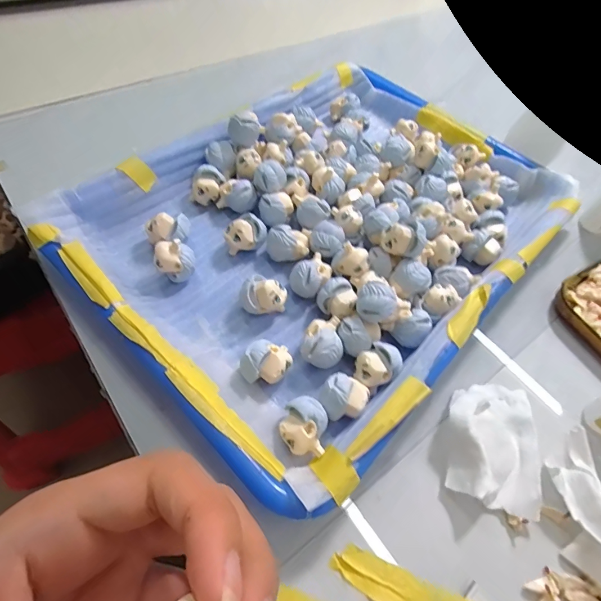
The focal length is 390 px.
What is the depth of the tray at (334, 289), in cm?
28.0
